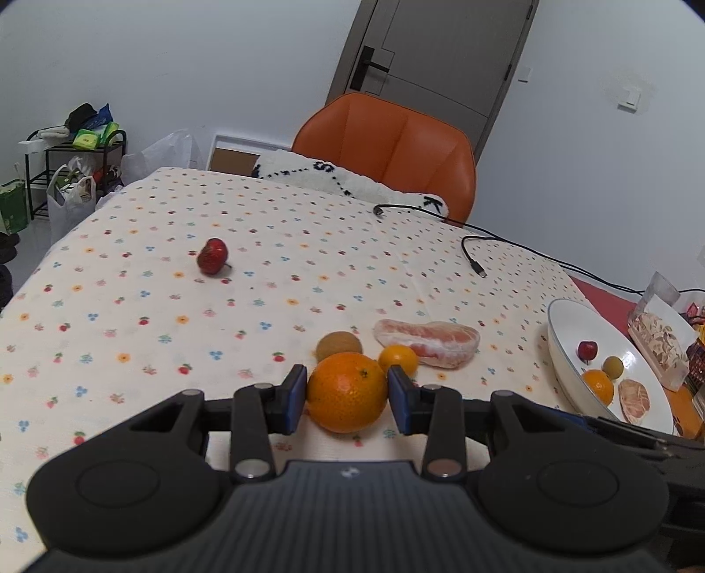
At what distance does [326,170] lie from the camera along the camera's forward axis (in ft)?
2.353

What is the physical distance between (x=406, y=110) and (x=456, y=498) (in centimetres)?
93.9

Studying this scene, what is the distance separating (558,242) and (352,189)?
860 mm

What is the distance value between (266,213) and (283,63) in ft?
4.409

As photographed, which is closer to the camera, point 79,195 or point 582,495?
point 582,495

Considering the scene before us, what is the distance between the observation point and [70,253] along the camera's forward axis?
19.0cm

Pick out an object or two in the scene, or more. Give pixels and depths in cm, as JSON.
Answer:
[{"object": "flower-print tablecloth", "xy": [132, 308], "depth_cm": 17.7}, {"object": "orange chair", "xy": [387, 146], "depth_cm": 79.8}]

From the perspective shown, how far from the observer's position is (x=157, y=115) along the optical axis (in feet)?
4.088

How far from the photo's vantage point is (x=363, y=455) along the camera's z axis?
15.4 cm

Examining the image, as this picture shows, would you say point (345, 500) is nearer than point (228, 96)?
Yes

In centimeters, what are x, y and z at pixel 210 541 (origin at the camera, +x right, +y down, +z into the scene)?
(-2.2, 3.9, 3.8)

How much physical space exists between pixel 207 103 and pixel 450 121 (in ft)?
4.019

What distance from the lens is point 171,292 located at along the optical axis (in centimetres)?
20.1

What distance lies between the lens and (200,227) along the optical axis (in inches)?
10.92

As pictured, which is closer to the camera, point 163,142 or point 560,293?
point 560,293

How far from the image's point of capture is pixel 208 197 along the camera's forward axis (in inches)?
13.02

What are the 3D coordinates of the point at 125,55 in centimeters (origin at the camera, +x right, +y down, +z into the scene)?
(-110.9, -118.4, 99.4)

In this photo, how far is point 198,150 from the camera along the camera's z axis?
130.0cm
